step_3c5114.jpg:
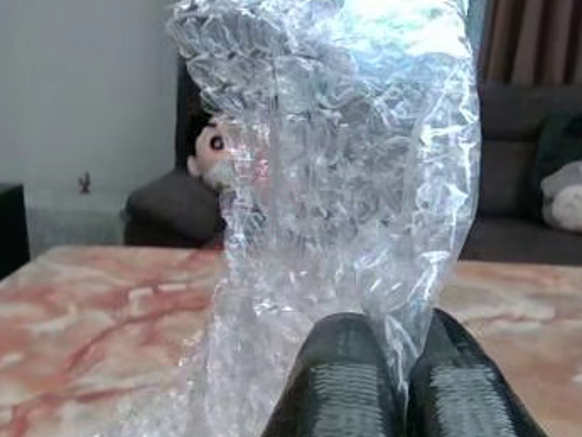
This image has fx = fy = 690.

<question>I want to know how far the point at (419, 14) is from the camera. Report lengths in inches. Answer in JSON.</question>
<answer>{"answer_in": 4.7}</answer>
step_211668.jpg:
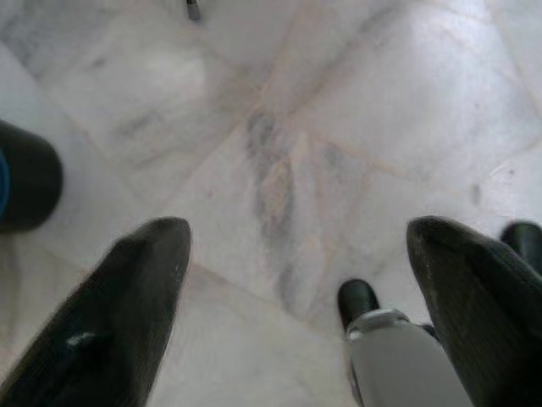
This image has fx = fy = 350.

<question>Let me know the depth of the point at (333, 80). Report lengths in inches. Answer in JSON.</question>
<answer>{"answer_in": 26.0}</answer>
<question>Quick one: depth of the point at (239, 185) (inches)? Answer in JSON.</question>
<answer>{"answer_in": 26.3}</answer>
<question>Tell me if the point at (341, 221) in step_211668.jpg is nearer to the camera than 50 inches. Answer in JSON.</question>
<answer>{"answer": true}</answer>
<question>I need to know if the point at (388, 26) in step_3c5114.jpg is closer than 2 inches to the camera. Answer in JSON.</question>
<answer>{"answer": false}</answer>
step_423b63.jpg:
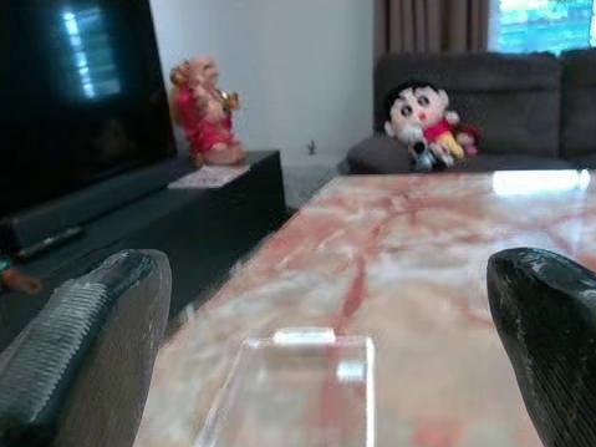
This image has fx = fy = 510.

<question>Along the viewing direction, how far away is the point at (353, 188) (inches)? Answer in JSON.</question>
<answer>{"answer_in": 35.1}</answer>
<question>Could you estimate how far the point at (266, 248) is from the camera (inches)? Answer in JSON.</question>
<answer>{"answer_in": 25.6}</answer>
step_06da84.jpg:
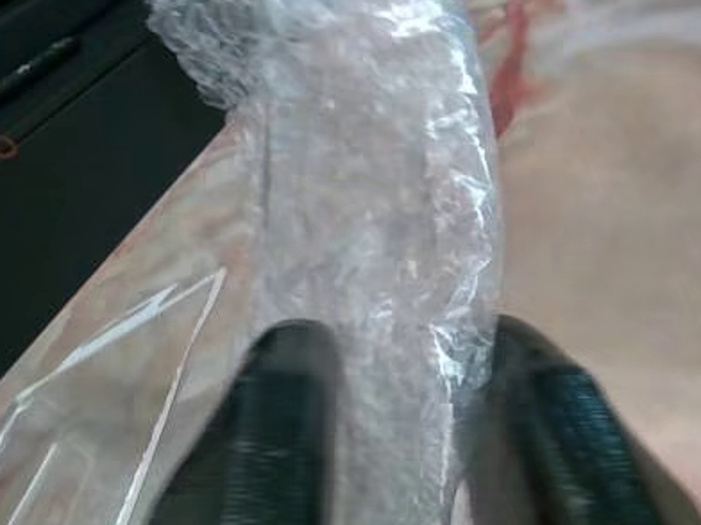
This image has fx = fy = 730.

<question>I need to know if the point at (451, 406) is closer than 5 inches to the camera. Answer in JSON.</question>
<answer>{"answer": true}</answer>
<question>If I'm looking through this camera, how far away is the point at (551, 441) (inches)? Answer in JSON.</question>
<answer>{"answer_in": 2.7}</answer>
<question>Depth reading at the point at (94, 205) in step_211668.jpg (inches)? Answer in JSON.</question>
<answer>{"answer_in": 30.1}</answer>
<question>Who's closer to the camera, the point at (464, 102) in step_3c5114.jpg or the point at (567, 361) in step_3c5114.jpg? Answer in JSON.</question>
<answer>{"answer": "point at (464, 102) in step_3c5114.jpg"}</answer>
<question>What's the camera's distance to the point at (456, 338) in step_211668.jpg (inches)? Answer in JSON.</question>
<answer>{"answer_in": 3.0}</answer>
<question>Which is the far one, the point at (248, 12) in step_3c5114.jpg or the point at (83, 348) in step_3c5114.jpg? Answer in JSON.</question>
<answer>{"answer": "point at (83, 348) in step_3c5114.jpg"}</answer>
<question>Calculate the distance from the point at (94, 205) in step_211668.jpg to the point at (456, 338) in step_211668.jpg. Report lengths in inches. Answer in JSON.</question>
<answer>{"answer_in": 32.0}</answer>
